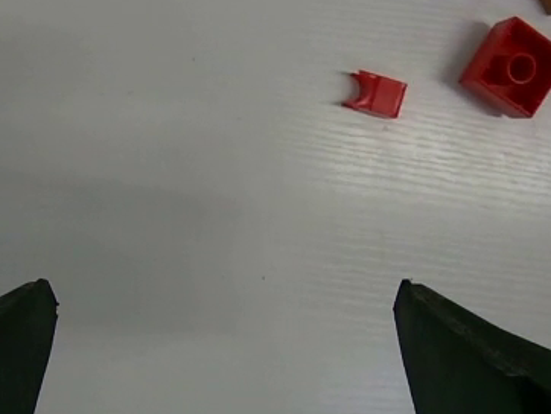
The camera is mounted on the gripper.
I'm wondering how far pixel (107,113) is from pixel (143,226).
(A) 3.1 cm
(B) 1.8 cm
(C) 9.3 cm
(D) 5.3 cm
D
How far back from the lens is pixel (538,318)?
(A) 61.7 cm
(B) 14.8 cm
(C) 126.1 cm
(D) 30.2 cm
D
I want to know how far pixel (131,226) is from the camera.
(A) 4.9 cm
(B) 8.7 cm
(C) 27.2 cm
(D) 15.4 cm
C
Give me the depth of pixel (107,113).
(A) 26.4 cm
(B) 52.2 cm
A
how far apart pixel (428,32) and pixel (96,43)
(A) 7.2 cm
(B) 14.9 cm
B
